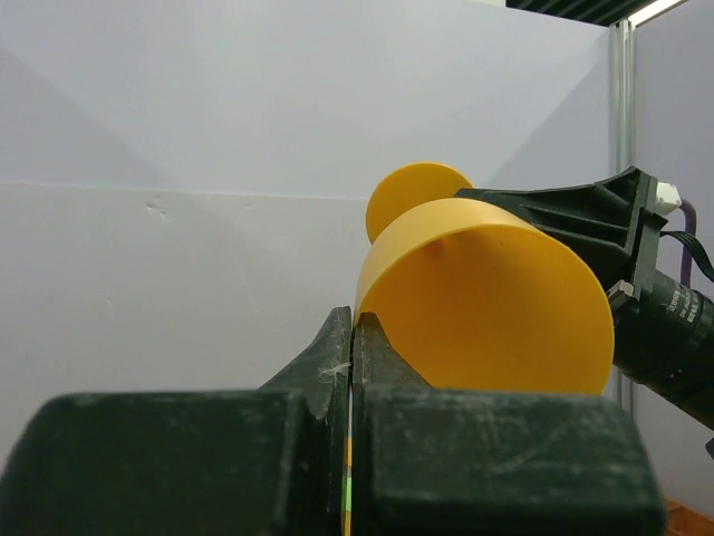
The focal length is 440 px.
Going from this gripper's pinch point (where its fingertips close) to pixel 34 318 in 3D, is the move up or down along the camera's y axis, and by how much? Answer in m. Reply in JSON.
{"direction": "down", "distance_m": 0.043}

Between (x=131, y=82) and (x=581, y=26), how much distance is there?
802 millimetres

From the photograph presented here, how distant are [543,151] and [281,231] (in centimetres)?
50.9

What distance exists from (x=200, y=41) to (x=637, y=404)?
3.231 ft

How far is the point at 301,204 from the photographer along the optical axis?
0.652 metres

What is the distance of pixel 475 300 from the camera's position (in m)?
0.184

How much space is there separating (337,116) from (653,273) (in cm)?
54.3

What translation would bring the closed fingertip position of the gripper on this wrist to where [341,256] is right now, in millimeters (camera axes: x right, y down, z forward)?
(-21, -38, 525)

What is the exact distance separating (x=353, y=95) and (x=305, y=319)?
35.3 cm

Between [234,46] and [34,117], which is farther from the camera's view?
[234,46]

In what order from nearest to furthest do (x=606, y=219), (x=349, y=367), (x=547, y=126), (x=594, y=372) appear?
(x=349, y=367) → (x=594, y=372) → (x=606, y=219) → (x=547, y=126)

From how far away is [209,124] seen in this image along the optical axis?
0.606 metres

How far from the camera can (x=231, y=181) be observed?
2.026 ft

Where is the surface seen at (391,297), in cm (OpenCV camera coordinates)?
(1.4, 1.2, 18.8)

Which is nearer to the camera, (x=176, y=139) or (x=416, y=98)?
(x=176, y=139)

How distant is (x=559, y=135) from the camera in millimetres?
813

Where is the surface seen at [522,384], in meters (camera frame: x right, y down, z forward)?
(0.061, 0.042, 0.160)

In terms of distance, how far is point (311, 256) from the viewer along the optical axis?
65.8 cm

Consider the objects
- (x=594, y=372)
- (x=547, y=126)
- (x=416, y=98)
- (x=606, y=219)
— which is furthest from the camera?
(x=547, y=126)

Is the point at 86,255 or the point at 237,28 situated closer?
the point at 86,255

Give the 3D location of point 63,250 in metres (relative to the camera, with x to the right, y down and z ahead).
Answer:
(-0.372, -0.025, 0.547)

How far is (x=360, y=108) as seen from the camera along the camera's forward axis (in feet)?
2.233

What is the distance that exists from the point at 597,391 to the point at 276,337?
54.6 cm

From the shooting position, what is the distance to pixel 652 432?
813 millimetres

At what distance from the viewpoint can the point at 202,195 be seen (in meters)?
0.604

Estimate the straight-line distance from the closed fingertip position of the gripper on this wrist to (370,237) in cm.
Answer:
13.8

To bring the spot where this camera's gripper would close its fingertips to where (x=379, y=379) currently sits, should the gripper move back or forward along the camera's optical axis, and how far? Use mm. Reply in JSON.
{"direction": "back", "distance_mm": 62}
